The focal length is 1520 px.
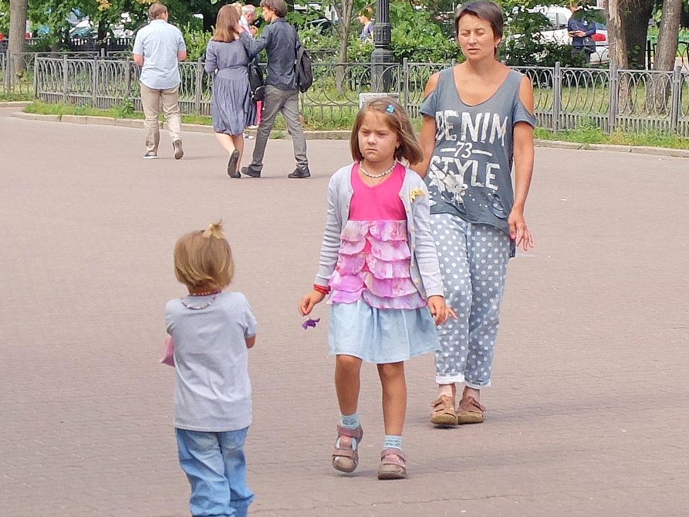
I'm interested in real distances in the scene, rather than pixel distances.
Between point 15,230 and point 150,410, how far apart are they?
6147mm

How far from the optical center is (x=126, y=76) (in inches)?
1030

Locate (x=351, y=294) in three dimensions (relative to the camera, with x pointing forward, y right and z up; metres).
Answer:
(5.55, 0.03, -0.13)

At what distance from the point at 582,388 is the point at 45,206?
8027 mm

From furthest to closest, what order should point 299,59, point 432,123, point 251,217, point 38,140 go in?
point 38,140 > point 299,59 > point 251,217 > point 432,123

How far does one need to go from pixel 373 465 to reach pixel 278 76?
11.5m

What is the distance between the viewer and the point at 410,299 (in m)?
5.58

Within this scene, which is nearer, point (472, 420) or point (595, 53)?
point (472, 420)

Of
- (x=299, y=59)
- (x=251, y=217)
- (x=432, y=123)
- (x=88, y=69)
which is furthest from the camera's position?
(x=88, y=69)

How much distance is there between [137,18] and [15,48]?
6355mm

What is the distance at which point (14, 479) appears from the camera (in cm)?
547

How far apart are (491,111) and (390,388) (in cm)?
138

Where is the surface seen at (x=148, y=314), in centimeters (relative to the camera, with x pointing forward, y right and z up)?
(880, -114, -32)

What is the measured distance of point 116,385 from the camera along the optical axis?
23.1 ft

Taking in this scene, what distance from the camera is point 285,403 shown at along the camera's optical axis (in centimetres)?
670

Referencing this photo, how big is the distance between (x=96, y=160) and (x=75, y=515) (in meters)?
14.0

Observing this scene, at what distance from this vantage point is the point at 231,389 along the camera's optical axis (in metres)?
4.59

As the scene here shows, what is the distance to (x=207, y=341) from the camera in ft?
15.0

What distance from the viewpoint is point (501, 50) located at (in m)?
34.2

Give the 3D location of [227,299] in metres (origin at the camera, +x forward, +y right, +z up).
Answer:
(4.61, -0.36, -0.13)

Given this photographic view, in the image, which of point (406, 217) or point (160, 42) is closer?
point (406, 217)

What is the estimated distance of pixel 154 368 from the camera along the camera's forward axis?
24.3ft

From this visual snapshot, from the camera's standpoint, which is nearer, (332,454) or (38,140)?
(332,454)
